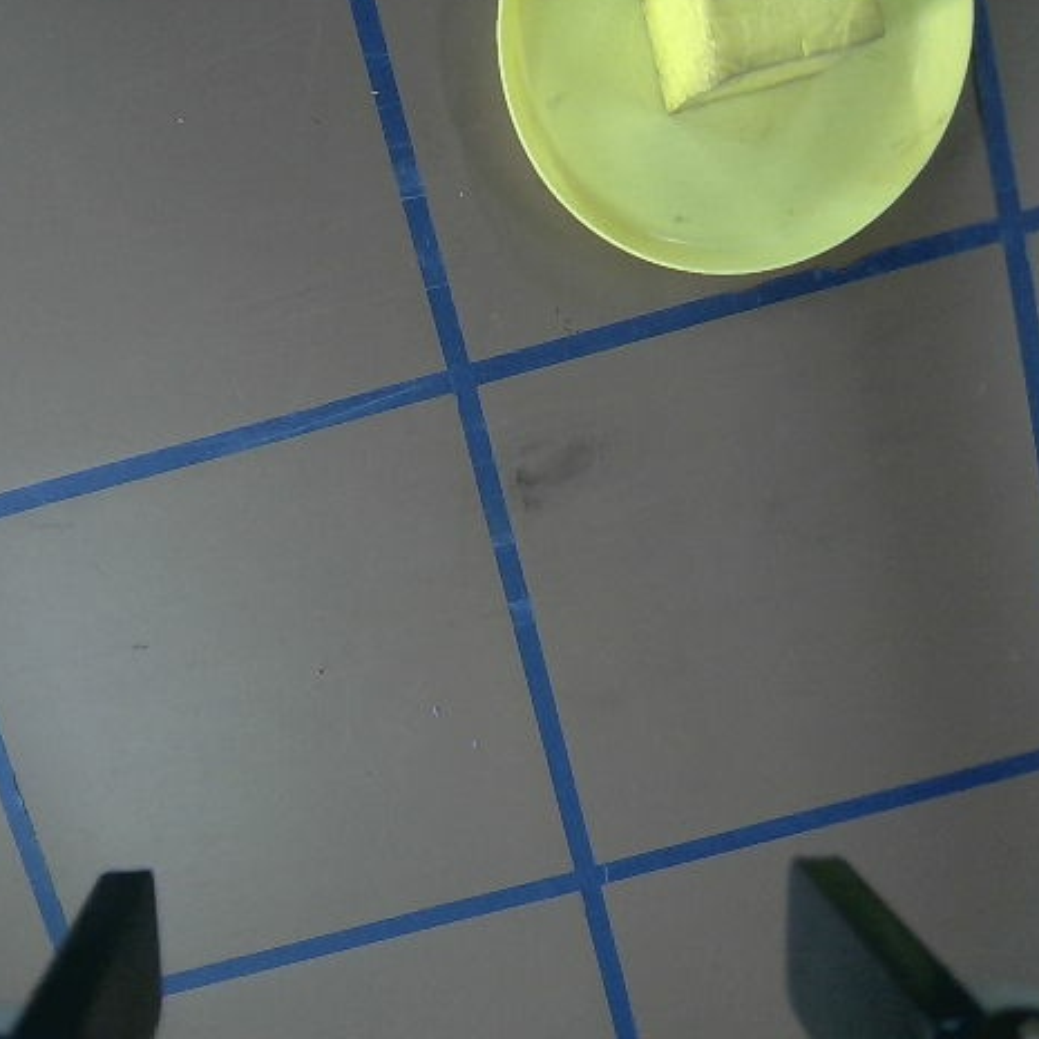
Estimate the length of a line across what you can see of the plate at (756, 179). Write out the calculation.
True size ~ 17.1 cm
Edge pixels: (512, 120), (948, 120)
Apparent size = 948 - 512 = 436 px
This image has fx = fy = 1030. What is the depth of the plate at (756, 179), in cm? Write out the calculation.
Distance from the camera = focal length * true size / apparent size = 1030 * 17.1 / 436 = 40.4 cm
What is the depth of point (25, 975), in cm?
48.4
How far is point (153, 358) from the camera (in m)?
0.44
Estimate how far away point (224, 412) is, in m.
0.44
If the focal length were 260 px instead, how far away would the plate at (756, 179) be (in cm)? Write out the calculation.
Distance from the camera = focal length * true size / apparent size = 260 * 17.1 / 436 = 10.2 cm
